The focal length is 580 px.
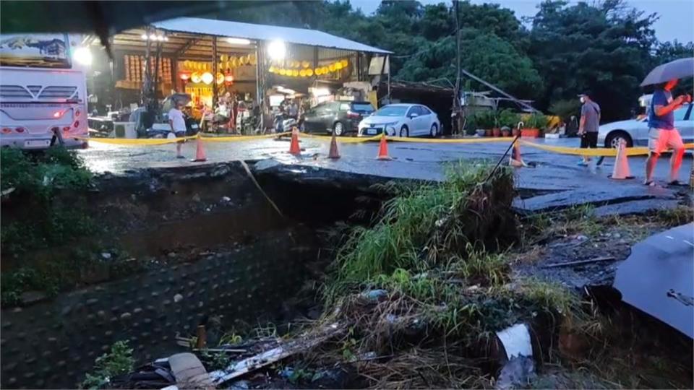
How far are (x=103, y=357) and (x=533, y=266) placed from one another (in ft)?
15.4

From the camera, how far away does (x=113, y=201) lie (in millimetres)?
8539

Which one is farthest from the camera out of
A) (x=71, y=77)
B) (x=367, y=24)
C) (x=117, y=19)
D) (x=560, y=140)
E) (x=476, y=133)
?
(x=367, y=24)

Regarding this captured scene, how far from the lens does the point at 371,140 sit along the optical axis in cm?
1777

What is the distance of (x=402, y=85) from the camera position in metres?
28.9

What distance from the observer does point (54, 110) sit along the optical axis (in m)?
10.4

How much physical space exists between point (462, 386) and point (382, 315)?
33.0 inches

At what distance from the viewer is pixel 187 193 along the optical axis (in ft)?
30.9

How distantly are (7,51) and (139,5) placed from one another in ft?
32.8

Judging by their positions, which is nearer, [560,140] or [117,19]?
[117,19]

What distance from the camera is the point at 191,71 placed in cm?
2873

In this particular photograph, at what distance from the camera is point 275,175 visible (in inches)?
396

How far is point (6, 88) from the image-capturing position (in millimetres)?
9742

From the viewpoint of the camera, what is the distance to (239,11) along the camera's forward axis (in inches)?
64.9

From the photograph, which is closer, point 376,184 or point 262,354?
point 262,354

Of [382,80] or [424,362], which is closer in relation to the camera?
[424,362]

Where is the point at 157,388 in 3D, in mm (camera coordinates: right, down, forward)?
(-1282, 1306, 3889)

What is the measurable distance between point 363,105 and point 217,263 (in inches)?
650

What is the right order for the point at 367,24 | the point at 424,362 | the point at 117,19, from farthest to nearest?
the point at 367,24 → the point at 424,362 → the point at 117,19

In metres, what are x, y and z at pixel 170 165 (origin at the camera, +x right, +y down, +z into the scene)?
(-2.97, -0.51, 9.72)

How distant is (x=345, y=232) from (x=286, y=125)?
49.2ft

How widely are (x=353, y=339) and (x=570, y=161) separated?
9642mm

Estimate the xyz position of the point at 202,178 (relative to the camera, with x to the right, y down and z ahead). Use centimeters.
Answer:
(-240, -28, 959)
